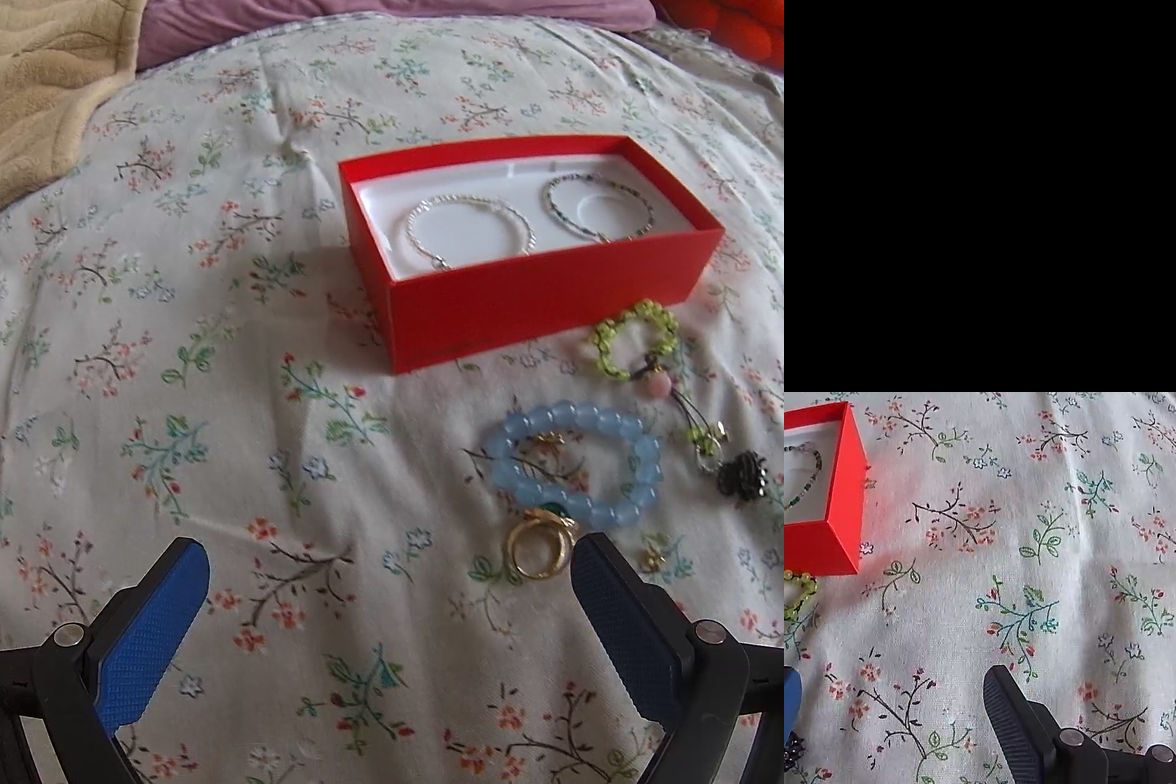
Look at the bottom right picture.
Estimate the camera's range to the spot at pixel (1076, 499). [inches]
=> Around 8.4 inches.
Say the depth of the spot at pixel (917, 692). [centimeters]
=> Depth: 16.1 centimeters.
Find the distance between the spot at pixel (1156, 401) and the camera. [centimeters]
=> Its depth is about 25.8 centimeters.
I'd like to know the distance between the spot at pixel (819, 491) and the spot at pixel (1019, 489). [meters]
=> Estimated: 0.123 meters.
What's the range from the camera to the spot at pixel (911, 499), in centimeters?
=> 20.5 centimeters or so.
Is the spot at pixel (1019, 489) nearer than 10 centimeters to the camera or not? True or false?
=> False
